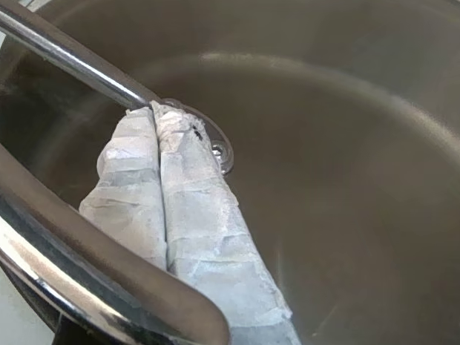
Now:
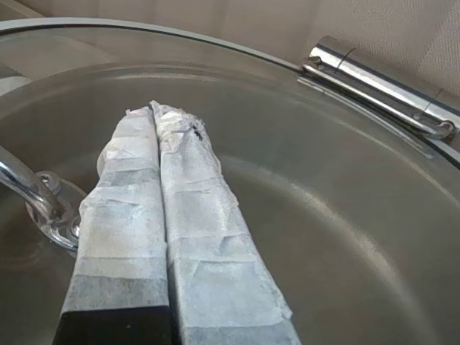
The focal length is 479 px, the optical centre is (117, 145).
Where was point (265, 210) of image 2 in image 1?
[361, 109]
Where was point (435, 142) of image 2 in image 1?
out of view
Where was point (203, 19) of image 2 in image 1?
out of view
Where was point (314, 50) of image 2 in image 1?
out of view
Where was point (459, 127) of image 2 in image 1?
out of view
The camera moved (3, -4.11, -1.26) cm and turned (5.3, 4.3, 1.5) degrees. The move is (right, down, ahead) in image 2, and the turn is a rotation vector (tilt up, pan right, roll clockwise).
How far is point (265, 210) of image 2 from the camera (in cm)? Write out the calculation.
Same point in image 1: (361, 109)
Lens distortion: small
Corrected for the turn = (361, 109) rotated by (-5.3, -4.3, -1.5) degrees = (316, 148)
Parallax in y = 148 - 210 = -62 px
Pixels from centre = 148 - 145 = 3 px
Depth = (focal length · move down - pixels from centre · move ahead) / parallax = (479 · (-4.11) - 3 · (-1.26)) / (-62) = (-1968.69 - (-3.78)) / (-62) = -1964.91 / (-62) = 31.7 cm
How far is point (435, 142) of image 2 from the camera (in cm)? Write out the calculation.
Same point in image 1: out of view, so can't triangulate
Depth ≈ 29.7 cm
